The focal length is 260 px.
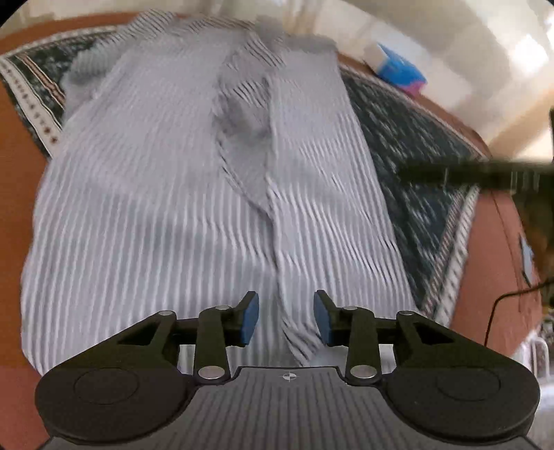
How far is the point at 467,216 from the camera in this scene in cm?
35.5

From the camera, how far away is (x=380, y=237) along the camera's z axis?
243mm

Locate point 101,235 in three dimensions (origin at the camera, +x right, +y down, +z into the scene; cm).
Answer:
(-12.9, 0.1, 14.9)

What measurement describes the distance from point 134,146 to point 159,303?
0.134 m

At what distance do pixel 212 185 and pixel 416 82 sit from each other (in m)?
0.529

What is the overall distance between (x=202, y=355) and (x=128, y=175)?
167mm

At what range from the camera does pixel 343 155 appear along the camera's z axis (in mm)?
272

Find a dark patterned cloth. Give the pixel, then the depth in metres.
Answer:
[409,138], 0.379 metres

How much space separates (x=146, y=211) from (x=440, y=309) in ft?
0.990

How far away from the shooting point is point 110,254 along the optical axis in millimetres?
148

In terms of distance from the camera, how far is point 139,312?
0.464 feet

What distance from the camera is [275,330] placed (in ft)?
0.559

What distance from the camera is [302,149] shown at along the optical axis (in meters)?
0.246

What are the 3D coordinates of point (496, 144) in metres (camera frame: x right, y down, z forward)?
(0.778, -0.332, 0.669)

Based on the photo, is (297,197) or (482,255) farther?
(482,255)

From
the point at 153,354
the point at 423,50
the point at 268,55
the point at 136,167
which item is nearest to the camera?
the point at 153,354

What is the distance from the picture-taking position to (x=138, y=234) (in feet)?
0.525

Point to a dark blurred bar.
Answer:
[477,172]
